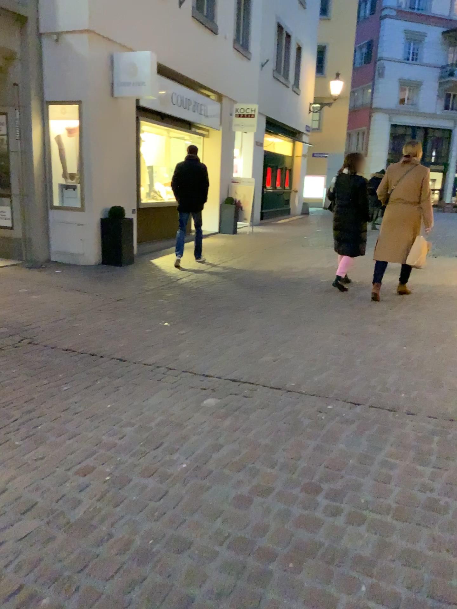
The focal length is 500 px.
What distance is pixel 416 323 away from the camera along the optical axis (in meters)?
4.38

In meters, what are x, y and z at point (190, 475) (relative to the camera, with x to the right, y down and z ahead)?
(-0.16, 0.78, 2.21)

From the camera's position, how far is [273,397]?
119 inches

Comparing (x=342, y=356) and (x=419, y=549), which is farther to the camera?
(x=342, y=356)

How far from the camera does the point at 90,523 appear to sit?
6.31ft

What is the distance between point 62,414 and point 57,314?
7.59 feet

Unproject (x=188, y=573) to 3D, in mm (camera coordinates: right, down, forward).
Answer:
(-130, 907, 1656)

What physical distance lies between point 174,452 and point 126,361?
4.49ft

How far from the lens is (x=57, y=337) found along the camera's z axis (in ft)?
14.0

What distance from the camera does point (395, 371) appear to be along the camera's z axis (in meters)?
3.35

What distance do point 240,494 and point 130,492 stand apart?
1.51ft

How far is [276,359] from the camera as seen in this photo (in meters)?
3.66

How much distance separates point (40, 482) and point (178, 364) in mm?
1512

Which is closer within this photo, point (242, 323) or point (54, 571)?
point (54, 571)

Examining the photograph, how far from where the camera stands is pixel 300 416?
9.05 ft

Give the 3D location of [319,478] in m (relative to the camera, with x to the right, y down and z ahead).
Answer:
(0.39, 0.78, 2.17)

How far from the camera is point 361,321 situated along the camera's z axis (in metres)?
4.56

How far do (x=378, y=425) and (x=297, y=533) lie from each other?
3.15 feet

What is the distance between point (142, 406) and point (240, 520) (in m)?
1.16

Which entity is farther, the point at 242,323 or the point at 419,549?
the point at 242,323

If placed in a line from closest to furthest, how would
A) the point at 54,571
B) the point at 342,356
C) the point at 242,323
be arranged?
the point at 54,571 < the point at 342,356 < the point at 242,323

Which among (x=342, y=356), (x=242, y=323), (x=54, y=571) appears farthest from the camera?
(x=242, y=323)

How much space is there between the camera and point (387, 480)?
2135mm
